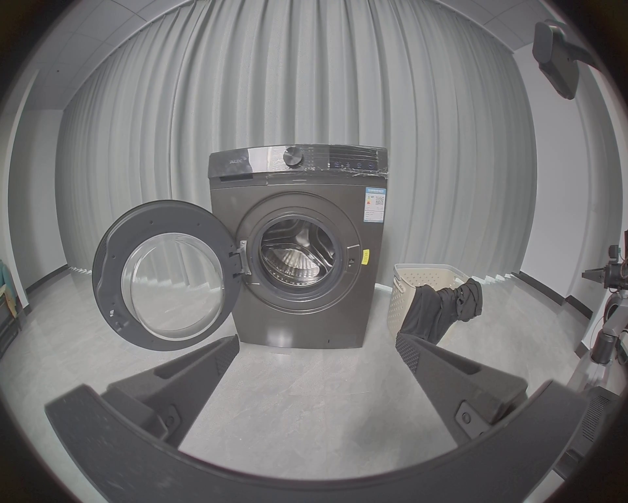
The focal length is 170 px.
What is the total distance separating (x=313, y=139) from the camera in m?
0.888

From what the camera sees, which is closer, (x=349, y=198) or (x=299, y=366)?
(x=349, y=198)

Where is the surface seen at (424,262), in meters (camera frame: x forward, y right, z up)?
(1.178, 0.859, -0.088)

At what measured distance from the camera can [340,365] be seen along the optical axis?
657 mm

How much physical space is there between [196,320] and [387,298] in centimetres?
114.7

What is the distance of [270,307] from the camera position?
25.70 inches

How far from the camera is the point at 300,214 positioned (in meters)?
0.540

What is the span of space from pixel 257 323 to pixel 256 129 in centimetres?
109.3

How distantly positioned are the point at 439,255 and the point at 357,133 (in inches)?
42.43

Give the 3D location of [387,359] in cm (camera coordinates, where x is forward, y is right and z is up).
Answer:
(66.7, 34.1, -50.1)

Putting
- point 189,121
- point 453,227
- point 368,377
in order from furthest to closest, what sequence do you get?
point 453,227, point 189,121, point 368,377

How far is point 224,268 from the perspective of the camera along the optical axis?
20.24 inches

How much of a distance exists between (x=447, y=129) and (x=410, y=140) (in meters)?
0.377

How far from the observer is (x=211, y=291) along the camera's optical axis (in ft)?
1.606

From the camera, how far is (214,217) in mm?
467

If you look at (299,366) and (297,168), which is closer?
(297,168)

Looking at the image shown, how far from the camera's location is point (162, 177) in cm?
91.3

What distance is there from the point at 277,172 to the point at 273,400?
80.1 centimetres

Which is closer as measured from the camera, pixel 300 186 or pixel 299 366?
pixel 300 186

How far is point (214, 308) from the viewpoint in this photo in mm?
498

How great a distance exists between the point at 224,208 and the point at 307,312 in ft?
1.627

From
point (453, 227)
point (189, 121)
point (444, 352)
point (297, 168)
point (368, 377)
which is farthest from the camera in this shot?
point (453, 227)

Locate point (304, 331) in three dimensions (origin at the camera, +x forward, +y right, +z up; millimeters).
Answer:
(690, -41, -345)
